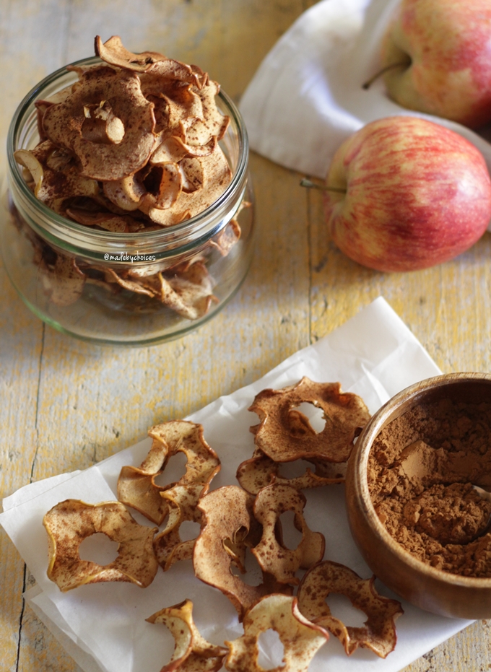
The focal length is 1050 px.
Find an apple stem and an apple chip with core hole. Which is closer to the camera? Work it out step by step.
Apple stem: pixel (320, 186), depth ≈ 48.4 cm
Apple chip with core hole: pixel (222, 547), depth ≈ 40.7 cm
Comparison: 40.7 < 48.4
Answer: apple chip with core hole
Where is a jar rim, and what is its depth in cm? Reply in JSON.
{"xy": [117, 238], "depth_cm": 40.5}
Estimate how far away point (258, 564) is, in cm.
41.6
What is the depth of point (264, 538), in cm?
41.0
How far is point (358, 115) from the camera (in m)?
0.524
